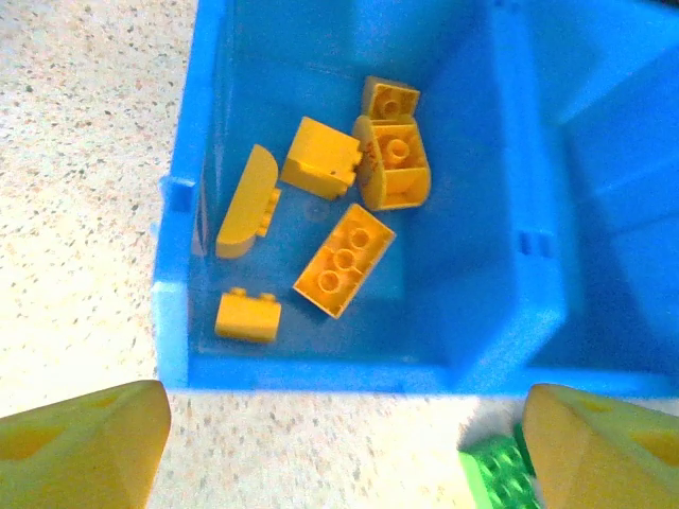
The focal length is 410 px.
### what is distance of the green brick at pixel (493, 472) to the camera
Approx. 24.2cm.

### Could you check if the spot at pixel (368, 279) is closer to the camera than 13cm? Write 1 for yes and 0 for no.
0

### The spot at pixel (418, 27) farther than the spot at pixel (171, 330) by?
Approx. 10.4cm.

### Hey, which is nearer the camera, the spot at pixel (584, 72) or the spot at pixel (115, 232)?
The spot at pixel (115, 232).

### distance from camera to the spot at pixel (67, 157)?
Approx. 24.4cm.

